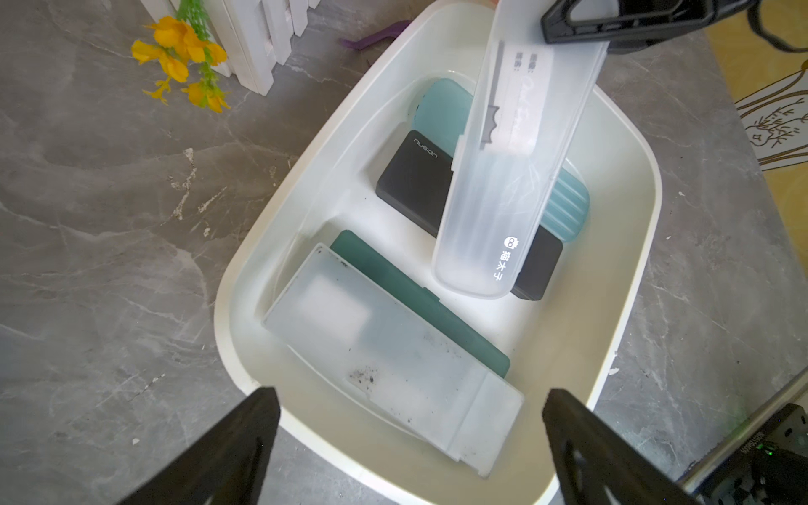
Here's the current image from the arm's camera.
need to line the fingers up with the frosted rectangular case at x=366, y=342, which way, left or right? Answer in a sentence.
The side of the gripper that the frosted rectangular case at x=366, y=342 is on is the left.
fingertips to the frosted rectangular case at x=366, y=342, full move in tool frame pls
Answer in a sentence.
In the end effector's own frame, reaching the frosted rectangular case at x=366, y=342 takes a move of 3.0 centimeters left, 7.1 centimeters down and 9.8 centimeters forward.
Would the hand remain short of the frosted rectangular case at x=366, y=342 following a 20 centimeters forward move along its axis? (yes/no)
No
